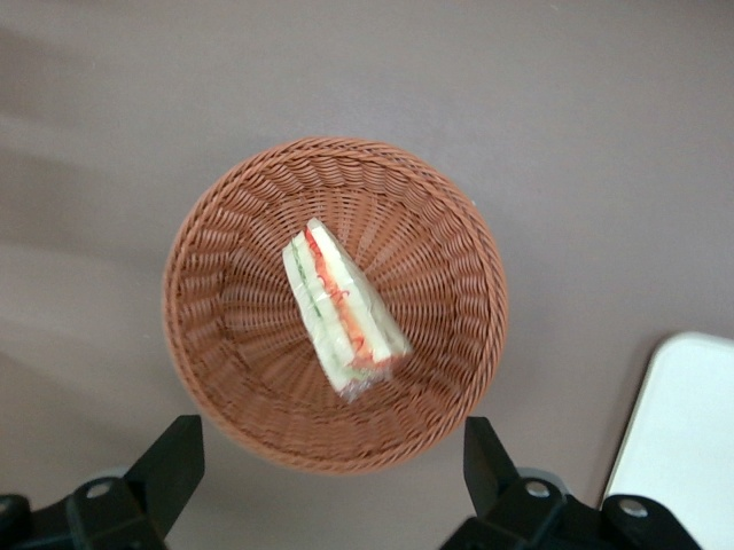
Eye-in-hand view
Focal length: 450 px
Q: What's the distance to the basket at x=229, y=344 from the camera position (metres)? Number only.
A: 0.424
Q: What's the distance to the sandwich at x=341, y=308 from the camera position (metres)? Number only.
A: 0.329
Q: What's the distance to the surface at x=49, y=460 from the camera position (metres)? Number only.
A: 0.458
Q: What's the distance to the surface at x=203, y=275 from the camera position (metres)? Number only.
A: 0.394
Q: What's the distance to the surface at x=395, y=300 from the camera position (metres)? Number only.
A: 0.405
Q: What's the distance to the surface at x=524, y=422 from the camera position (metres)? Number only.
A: 0.448
